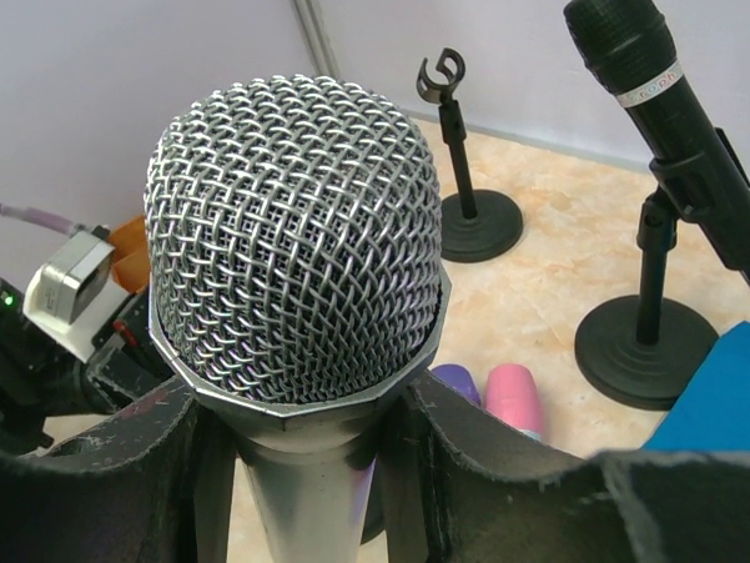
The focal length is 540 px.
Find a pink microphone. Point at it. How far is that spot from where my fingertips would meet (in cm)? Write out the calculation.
Where the fingertips would meet: pixel (311, 341), depth ≈ 14.9 cm
Pink microphone: pixel (511, 400), depth ≈ 43.4 cm
Forward = object depth - fingertip depth = 43.4 - 14.9 = 28.5 cm
Right of the fingertips ≈ 15.3 cm
Down from the fingertips ≈ 8.7 cm
Straight-line distance = sqrt(forward^2 + right^2 + down^2) = sqrt(28.5^2 + 15.3^2 + 8.7^2) = 33.5 cm
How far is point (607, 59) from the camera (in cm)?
31.0
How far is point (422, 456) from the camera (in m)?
0.084
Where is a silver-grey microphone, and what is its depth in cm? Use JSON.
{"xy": [301, 287], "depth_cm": 7.7}
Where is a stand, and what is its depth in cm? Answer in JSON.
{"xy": [647, 338], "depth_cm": 44.7}
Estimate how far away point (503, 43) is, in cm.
68.9
